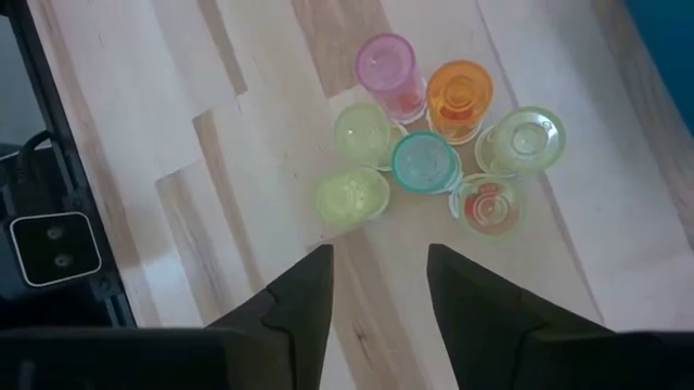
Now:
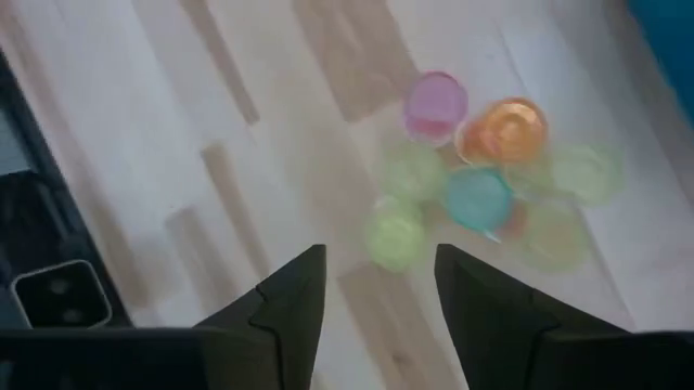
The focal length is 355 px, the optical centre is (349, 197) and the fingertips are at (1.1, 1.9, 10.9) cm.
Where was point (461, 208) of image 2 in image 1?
[404, 170]
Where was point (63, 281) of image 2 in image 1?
[59, 228]
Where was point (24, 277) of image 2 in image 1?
[23, 219]
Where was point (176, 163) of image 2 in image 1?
[170, 128]
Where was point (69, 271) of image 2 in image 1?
[67, 221]
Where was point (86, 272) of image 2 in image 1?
[81, 223]
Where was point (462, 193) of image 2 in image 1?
[408, 156]
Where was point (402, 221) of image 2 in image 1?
[355, 182]
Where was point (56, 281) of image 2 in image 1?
[53, 228]
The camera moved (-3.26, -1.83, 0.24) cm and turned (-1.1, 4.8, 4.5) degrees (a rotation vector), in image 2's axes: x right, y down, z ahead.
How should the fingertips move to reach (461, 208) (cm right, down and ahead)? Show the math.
In image 1: (404, 170)
Lens distortion: small
Corrected for the turn = (404, 170) rotated by (1.1, -4.8, -4.5) degrees = (371, 160)
Shift in x = 371 − 461 = -90 px
Pixels from centre = 371 − 349 = 22 px
Depth = (focal length × move right − pixels from centre × move ahead) / shift = (355 × (-3.26) − 22 × 0.24) / (-90) = (-1157.3 − 5.28) / (-90) = -1162.58 / (-90) = 12.9 cm
Right of the camera = (x − centre x) × depth / focal length = (461 − 349) × 12.9 / 355 = 4.1 cm
Down from the camera = (y − centre y) × depth / focal length = (208 − 197) × 12.9 / 355 = 0.4 cm
Offset = (right, down, depth) − fingertips = (4.1, 0.4, 12.9) − (1.1, 1.9, 10.9) = (3.0, -1.5, 2.0) cm
Between the fingers? no
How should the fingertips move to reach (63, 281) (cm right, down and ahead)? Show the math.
In image 1: (59, 228)
Lens distortion: small
Corrected for the turn = (59, 228) rotated by (1.1, -4.8, -4.5) degrees = (10, 249)
Shift in x = 10 − 63 = -53 px
Pixels from centre = 10 − 349 = -339 px
Depth = (focal length × move right − pixels from centre × move ahead) / shift = (355 × (-3.26) − (-339) × 0.24) / (-53) = (-1157.3 − (-81.36)) / (-53) = -1075.94 / (-53) = 20.3 cm
Right of the camera ≈ -16.6 cm
Down from the camera ≈ 4.9 cm
Offset = (right, down, depth) − fingertips = (-16.6, 4.9, 20.3) − (1.1, 1.9, 10.9) = (-17.7, 3.0, 9.4) cm
Between the fingers? no
